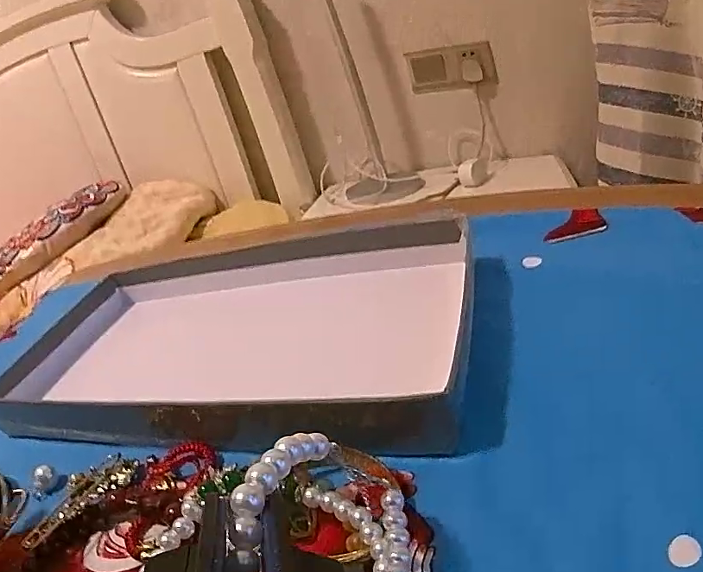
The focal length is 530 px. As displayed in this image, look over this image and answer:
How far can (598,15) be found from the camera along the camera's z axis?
2.153ft

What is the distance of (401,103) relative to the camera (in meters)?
1.07

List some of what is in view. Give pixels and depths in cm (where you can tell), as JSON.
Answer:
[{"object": "white headboard", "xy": [78, 104], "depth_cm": 115.1}, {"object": "tray", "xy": [232, 416], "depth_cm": 21.8}, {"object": "white pearl necklace", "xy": [302, 455]}]

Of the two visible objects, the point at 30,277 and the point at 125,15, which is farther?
the point at 125,15

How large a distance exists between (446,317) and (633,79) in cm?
59.8

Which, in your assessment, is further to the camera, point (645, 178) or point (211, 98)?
point (211, 98)

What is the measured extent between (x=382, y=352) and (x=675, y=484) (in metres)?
0.16

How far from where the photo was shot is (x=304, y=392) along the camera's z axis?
0.26 m

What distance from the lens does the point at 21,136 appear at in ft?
4.03

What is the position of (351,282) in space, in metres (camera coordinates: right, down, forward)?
(0.000, -0.003, 0.355)

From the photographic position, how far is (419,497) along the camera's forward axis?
0.19 meters

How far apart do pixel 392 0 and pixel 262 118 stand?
37.4 centimetres

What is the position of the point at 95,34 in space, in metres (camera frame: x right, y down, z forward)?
(-0.550, -0.620, 1.048)

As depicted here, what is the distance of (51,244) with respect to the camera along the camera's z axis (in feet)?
3.07

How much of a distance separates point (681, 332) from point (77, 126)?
1.34 metres

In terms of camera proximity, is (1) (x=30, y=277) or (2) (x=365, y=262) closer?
(2) (x=365, y=262)

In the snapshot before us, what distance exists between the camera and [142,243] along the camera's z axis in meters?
0.97

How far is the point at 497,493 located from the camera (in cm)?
18.2
